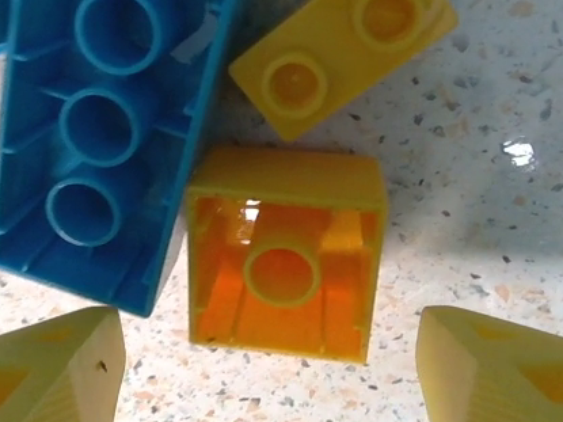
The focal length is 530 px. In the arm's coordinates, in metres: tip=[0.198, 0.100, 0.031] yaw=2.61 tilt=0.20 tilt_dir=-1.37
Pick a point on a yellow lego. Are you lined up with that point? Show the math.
Yellow lego: at (384, 11)
Where the gripper would land: (270, 327)
Gap right in the image ≈ 0.016 m
Gap up in the image ≈ 0.055 m
Image right, in the arm's axes = (cos(yaw), sin(yaw)) = (cos(2.61), sin(2.61)) = (-0.862, 0.507)
Image up, in the arm's axes = (-sin(yaw), cos(yaw)) = (-0.507, -0.862)
Move = gap right · image right + gap up · image up = 0.016 · (-0.862, 0.507) + 0.055 · (-0.507, -0.862) = (-0.042, -0.039) m
New position = tip + move = (0.198, 0.100) + (-0.042, -0.039) = (0.156, 0.061) m
Distance to move = √((-0.042)² + (-0.039)²) = 0.057 m
Lined up (within 0.02 m)? 0.057 ≥ 0.02, so no
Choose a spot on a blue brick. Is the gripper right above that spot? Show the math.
Blue brick: at (88, 34)
Where the gripper would land: (270, 327)
Gap right in the image ≈ -0.027 m
Gap up in the image ≈ 0.052 m
Image right, in the arm's axes = (cos(yaw), sin(yaw)) = (cos(2.61), sin(2.61)) = (-0.862, 0.507)
Image up, in the arm's axes = (-sin(yaw), cos(yaw)) = (-0.507, -0.862)
Move = gap right · image right + gap up · image up = -0.027 · (-0.862, 0.507) + 0.052 · (-0.507, -0.862) = (-0.003, -0.059) m
New position = tip + move = (0.198, 0.100) + (-0.003, -0.059) = (0.195, 0.041) m
Distance to move = √((-0.003)² + (-0.059)²) = 0.059 m
Lined up (within 0.02 m)? 0.059 ≥ 0.02, so no
